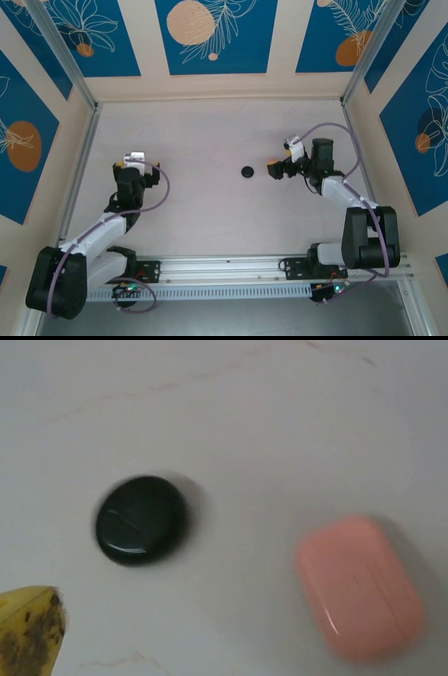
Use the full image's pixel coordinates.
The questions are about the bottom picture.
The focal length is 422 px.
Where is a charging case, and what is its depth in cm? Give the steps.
Position in the image: (360, 585)
Opposite edges: (327, 526), (390, 653)
Apparent size = sqrt((390 - 327)**2 + (653 - 526)**2) = 142 px
Real size ~ 5.8 cm
Distance from the camera = focal length * real size / apparent size = 422 * 5.8 / 142 = 17.2 cm
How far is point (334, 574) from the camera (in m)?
0.182
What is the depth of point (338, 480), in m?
0.226
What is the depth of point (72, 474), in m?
0.253
